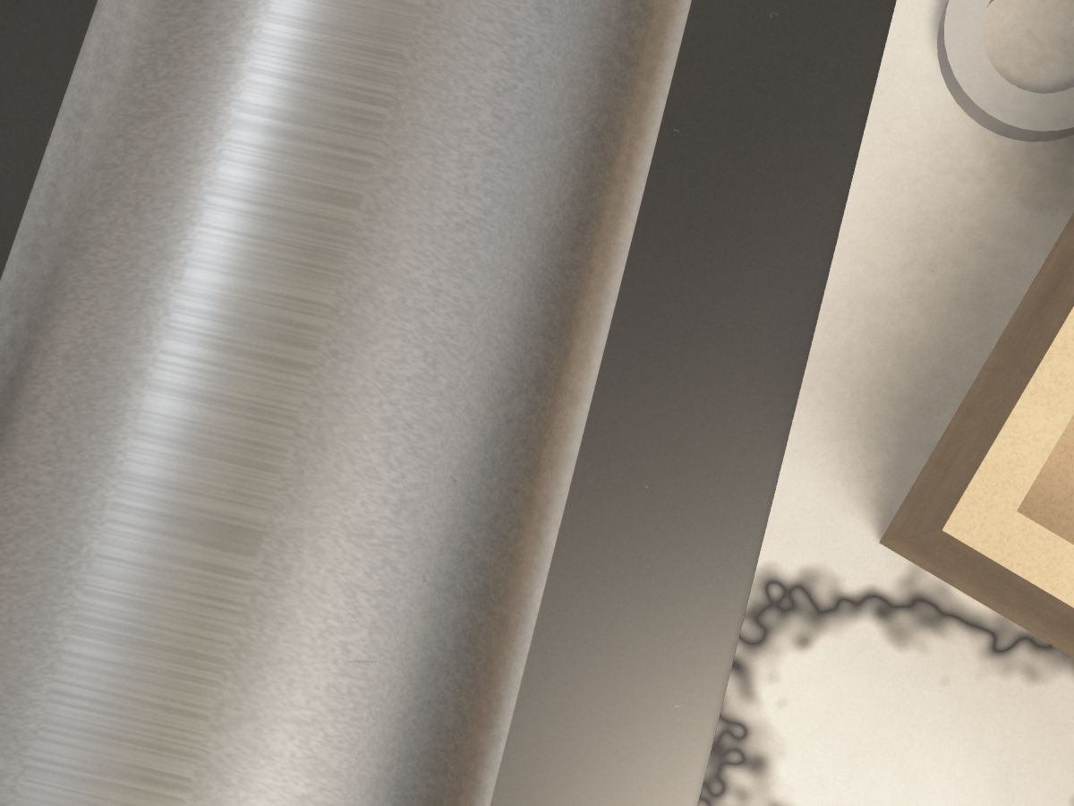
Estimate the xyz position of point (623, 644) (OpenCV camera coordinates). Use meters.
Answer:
(0.023, 0.063, 0.809)

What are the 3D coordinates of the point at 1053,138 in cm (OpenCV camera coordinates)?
(13.4, -6.9, 80.8)

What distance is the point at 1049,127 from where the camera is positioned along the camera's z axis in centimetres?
79.3

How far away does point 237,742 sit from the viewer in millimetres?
337

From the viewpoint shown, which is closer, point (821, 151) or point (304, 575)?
point (304, 575)

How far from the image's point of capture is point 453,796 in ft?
1.168

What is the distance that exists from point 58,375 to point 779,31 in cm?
48.3

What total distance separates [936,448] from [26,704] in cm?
49.0

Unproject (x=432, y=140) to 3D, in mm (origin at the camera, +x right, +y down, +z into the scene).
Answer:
(-12, -31, 370)

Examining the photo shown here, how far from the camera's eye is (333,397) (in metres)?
0.354

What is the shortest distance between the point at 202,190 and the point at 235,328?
1.9cm

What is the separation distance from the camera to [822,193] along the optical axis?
814 mm

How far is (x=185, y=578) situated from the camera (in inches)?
13.49

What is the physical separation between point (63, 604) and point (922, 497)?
431mm

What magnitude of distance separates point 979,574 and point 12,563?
1.275 feet

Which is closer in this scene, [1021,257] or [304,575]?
[304,575]

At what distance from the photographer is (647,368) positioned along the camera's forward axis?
813 mm

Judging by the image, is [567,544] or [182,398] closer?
[182,398]

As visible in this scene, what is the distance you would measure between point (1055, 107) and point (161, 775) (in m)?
0.505

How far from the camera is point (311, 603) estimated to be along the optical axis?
345mm

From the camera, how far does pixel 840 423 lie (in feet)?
2.654
